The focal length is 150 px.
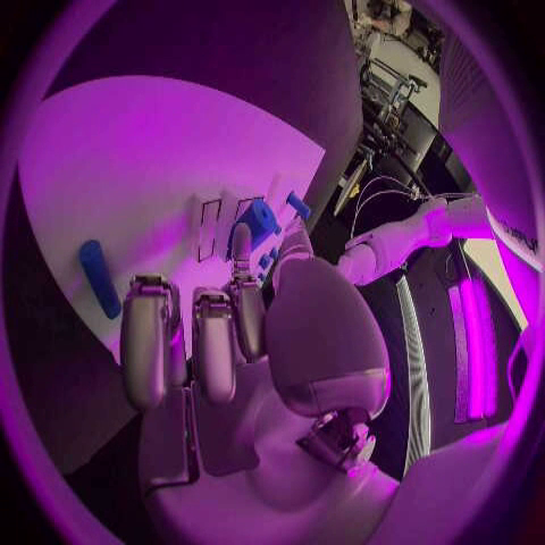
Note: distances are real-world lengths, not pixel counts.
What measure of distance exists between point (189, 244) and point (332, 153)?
36.6 cm

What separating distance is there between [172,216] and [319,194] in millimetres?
440

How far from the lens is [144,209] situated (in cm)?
8.1

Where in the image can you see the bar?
(99, 279)

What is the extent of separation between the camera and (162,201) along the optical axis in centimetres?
9.0

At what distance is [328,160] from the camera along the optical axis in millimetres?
324

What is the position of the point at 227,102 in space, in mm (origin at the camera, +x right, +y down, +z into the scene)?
(-31, -99, 83)

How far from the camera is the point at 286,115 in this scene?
0.134m

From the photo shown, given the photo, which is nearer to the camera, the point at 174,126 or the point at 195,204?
the point at 174,126

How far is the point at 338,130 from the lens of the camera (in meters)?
0.266

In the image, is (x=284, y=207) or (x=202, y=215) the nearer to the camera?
(x=202, y=215)

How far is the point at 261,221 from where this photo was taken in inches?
5.60

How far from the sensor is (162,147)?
0.225 feet

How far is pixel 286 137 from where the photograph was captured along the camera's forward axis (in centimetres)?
15.9

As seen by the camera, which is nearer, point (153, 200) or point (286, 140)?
point (153, 200)

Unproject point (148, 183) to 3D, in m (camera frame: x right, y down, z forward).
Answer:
(-0.078, -0.045, 0.073)

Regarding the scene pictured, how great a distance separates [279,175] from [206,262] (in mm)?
136

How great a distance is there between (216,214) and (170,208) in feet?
0.131
